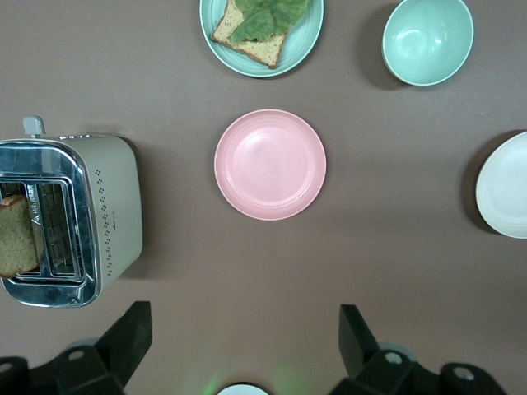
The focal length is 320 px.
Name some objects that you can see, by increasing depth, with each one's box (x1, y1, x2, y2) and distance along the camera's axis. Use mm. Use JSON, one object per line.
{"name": "silver toaster", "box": [0, 116, 142, 308], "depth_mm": 431}
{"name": "bread slice", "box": [0, 195, 39, 278], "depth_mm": 440}
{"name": "green lettuce leaf", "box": [229, 0, 308, 44], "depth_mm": 497}
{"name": "mint green bowl", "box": [382, 0, 474, 86], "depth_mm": 516}
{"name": "bread slice", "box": [212, 0, 287, 69], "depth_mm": 521}
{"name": "turquoise plate", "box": [200, 0, 324, 77], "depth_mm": 523}
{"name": "white plate", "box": [476, 132, 527, 239], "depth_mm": 553}
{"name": "pink plate", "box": [214, 109, 326, 221], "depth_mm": 585}

